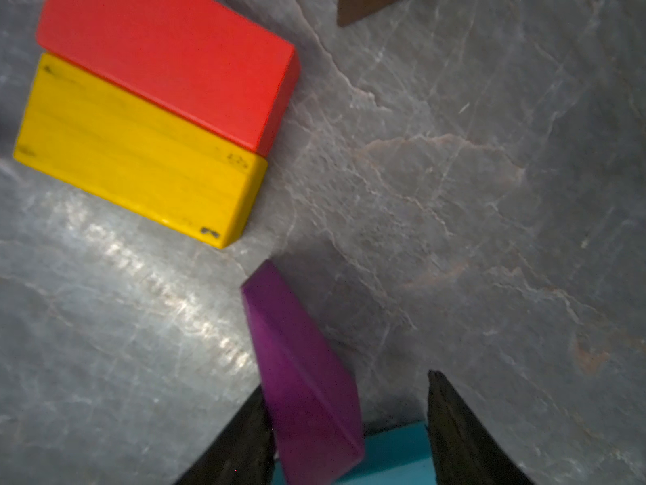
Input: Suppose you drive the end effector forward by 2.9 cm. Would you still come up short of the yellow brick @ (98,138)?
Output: nope
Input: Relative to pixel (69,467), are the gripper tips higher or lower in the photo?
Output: In the photo, the gripper tips appear higher than pixel (69,467).
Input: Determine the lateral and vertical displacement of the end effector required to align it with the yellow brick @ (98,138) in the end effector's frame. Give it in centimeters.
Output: The in-plane displacement from the gripper axis to the yellow brick @ (98,138) amounts to 6.9 cm to the left and 7.7 cm up.
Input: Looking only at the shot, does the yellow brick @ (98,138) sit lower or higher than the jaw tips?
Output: In the shot, the yellow brick @ (98,138) appears higher than the jaw tips.
